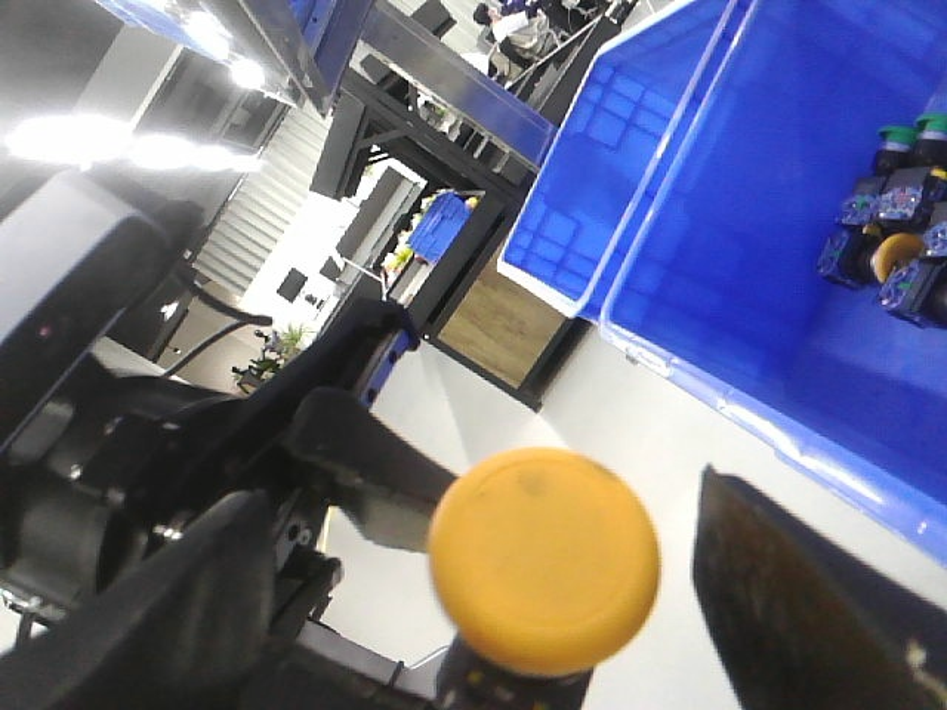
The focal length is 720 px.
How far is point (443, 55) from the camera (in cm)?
103.5
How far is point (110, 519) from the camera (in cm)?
15.8
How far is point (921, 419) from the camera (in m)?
0.45
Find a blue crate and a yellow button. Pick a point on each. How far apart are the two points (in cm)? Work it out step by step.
Blue crate: at (718, 302), depth ≈ 57.3 cm
Yellow button: at (543, 543), depth ≈ 11.1 cm
Offset across the image ≈ 18.9 cm
Depth offset = 57.3 - 11.1 = 46.2 cm
Total distance = sqrt(offset across the image^2 + depth offset^2) = sqrt(18.9^2 + 46.2^2) = 49.9 cm
